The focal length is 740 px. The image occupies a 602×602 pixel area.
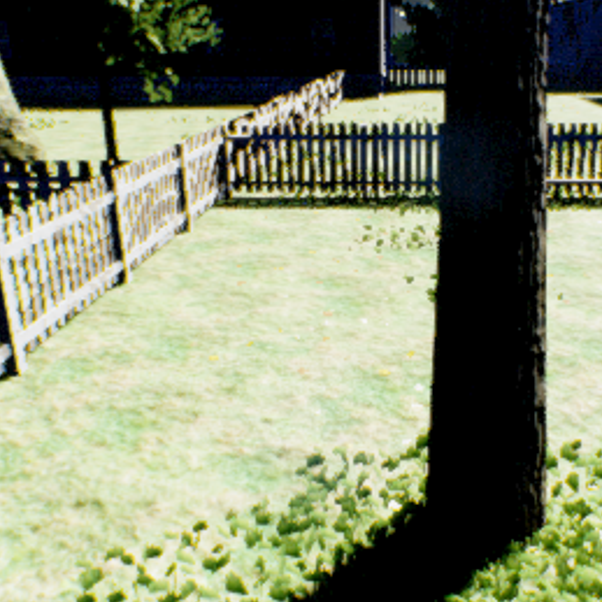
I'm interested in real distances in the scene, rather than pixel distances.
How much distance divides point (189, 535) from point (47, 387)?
2704 millimetres

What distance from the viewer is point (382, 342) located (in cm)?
705

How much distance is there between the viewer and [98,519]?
4.75 m

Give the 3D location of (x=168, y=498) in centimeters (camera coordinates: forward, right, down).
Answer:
(490, -81, 125)

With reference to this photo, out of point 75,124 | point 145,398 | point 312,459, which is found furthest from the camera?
point 75,124

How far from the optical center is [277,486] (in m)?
4.92

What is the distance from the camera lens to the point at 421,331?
23.9ft

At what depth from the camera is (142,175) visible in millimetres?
9816

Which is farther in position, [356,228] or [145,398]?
[356,228]

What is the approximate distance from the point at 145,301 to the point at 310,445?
3786 millimetres

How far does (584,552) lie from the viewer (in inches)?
157

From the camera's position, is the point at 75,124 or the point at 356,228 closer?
the point at 356,228

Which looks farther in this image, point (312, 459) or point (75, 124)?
point (75, 124)

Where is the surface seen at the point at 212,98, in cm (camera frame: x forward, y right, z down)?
(3531, -391, -946)

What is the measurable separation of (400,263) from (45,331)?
426cm

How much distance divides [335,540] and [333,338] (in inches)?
121

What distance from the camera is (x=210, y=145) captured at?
1261 centimetres

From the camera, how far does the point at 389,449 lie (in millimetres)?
5241

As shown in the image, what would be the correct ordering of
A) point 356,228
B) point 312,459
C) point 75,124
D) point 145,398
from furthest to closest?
1. point 75,124
2. point 356,228
3. point 145,398
4. point 312,459

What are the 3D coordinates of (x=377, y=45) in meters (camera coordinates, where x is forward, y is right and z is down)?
(33.17, 3.60, -11.56)

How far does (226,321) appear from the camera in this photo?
7815 millimetres

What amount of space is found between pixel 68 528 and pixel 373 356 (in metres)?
3.03

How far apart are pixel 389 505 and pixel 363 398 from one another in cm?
158
